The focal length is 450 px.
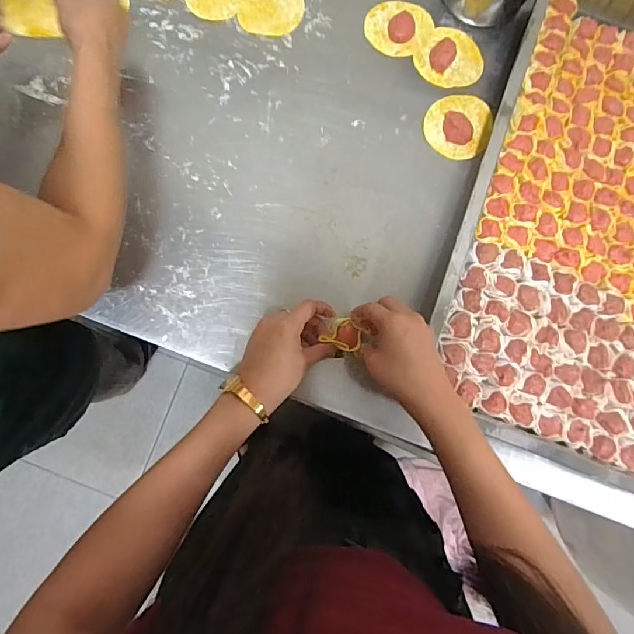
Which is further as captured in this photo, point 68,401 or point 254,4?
point 68,401

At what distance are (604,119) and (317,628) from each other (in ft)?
1.94

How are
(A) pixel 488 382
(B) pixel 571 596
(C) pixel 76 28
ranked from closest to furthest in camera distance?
(B) pixel 571 596
(C) pixel 76 28
(A) pixel 488 382

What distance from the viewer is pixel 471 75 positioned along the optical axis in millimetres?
555

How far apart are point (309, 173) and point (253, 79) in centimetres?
14.0

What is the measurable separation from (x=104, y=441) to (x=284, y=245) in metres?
0.92

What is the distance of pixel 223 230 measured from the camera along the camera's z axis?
504 mm

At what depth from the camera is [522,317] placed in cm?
50.2

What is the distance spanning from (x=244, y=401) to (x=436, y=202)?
32.6cm

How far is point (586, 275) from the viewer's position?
514mm

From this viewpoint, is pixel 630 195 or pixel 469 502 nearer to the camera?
pixel 469 502

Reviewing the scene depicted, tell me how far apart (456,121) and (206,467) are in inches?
18.32

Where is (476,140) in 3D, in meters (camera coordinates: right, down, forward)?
(0.192, -0.217, 0.547)

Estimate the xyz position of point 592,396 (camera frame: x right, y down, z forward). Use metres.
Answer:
(0.280, 0.078, 0.499)

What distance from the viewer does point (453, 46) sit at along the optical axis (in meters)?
0.53

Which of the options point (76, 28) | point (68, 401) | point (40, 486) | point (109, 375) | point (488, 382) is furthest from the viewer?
point (40, 486)

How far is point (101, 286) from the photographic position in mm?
353

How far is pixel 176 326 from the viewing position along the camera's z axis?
487 millimetres

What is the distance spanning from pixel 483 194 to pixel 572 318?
0.16 m

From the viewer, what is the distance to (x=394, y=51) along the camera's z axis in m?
0.55

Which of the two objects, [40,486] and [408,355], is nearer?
[408,355]

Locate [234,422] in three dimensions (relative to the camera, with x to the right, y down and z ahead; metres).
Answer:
(-0.077, 0.093, 0.411)

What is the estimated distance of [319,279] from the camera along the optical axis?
0.51 meters
